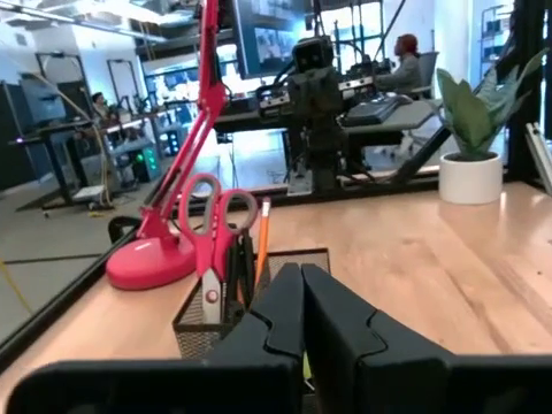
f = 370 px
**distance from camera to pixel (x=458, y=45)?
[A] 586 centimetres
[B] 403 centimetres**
B

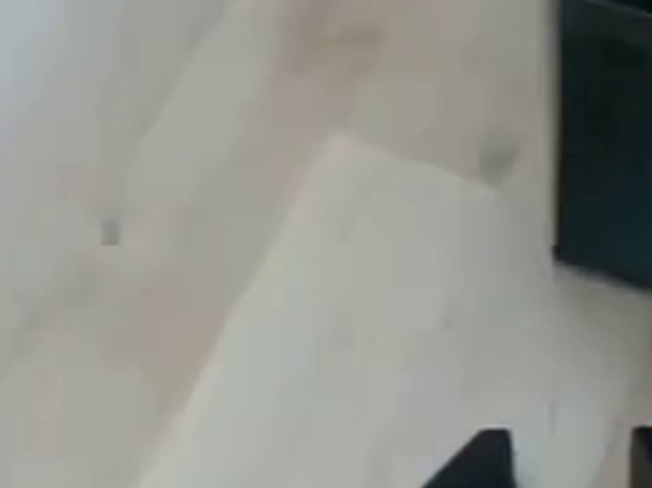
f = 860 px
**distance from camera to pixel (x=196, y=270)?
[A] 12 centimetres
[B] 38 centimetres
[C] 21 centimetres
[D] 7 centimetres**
C

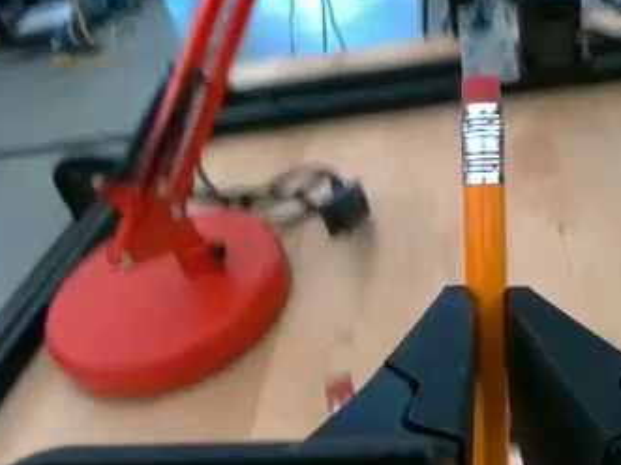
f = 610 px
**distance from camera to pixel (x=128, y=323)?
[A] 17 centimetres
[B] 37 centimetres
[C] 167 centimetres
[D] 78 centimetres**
B

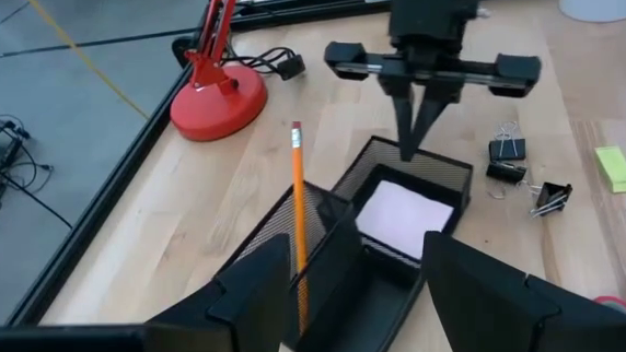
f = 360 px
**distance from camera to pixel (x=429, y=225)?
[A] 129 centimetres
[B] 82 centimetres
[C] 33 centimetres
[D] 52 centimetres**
C

